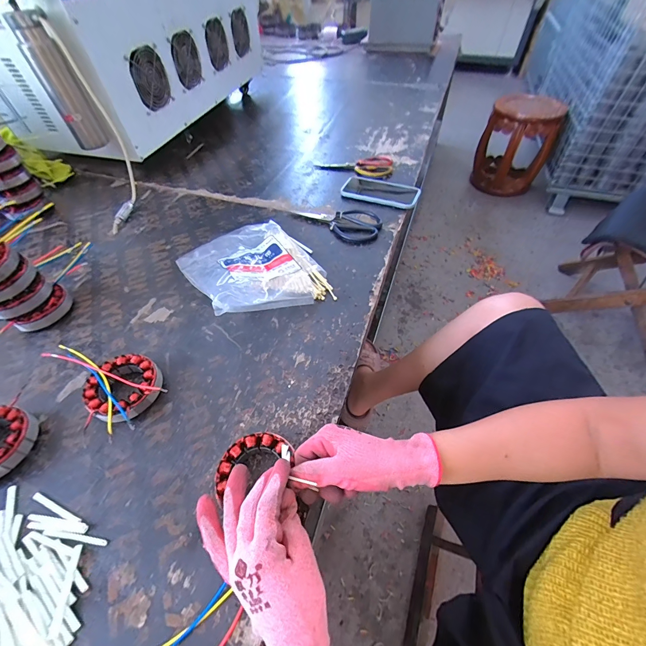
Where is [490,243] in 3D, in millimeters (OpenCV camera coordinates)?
(744, -352, 1381)

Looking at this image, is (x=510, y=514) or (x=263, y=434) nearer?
(x=263, y=434)

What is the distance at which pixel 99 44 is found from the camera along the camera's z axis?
603 millimetres

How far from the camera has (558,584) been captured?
0.299 m

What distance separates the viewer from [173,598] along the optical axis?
286 mm

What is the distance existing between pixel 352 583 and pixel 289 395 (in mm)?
609

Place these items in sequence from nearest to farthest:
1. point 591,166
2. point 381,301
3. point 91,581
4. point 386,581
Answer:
point 91,581 < point 386,581 < point 381,301 < point 591,166

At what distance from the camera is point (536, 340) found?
1.510ft

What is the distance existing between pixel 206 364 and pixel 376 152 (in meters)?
0.725

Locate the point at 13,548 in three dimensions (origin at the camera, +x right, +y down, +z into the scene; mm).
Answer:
(-305, 223, 307)

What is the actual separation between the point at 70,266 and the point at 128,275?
115 mm

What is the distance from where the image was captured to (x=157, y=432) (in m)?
0.384

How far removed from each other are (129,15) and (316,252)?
25.37 inches

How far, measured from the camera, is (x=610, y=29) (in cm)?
113.4

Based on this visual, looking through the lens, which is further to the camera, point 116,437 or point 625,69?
point 625,69

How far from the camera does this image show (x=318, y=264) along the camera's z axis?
1.800ft

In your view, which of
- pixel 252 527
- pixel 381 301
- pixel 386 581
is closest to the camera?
pixel 252 527

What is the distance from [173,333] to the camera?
48.2 centimetres

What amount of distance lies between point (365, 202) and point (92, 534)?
2.249ft

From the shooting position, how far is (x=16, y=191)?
63.1 cm

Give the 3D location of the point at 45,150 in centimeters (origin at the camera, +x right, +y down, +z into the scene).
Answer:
(-71.5, -44.5, 80.0)

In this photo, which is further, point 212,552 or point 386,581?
point 386,581

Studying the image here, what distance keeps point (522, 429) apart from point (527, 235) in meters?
1.389
